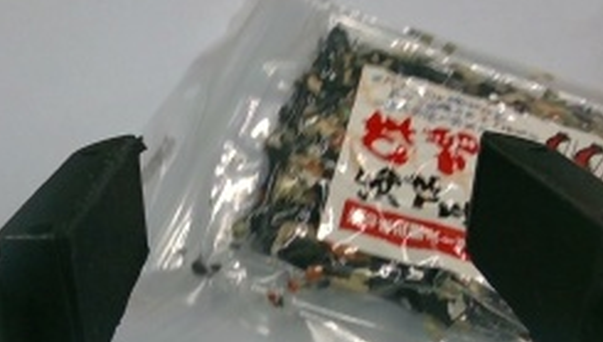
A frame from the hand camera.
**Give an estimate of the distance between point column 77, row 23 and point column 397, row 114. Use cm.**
About 16 centimetres.

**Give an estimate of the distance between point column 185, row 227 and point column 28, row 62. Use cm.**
About 12 centimetres.

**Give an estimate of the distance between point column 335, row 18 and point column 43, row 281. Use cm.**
About 23 centimetres.

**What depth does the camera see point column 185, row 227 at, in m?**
About 0.18 metres.

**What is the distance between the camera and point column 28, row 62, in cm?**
About 23 centimetres.

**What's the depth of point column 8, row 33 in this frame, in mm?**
About 244 millimetres.

